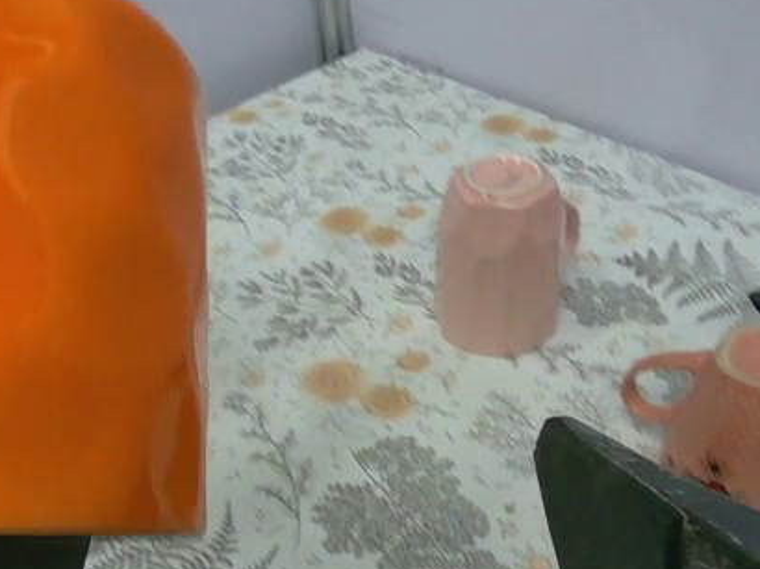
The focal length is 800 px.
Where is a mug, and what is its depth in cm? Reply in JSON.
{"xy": [508, 217], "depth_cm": 46.1}
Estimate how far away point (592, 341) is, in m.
0.53
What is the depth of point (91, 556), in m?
0.44
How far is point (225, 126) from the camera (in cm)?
80.3
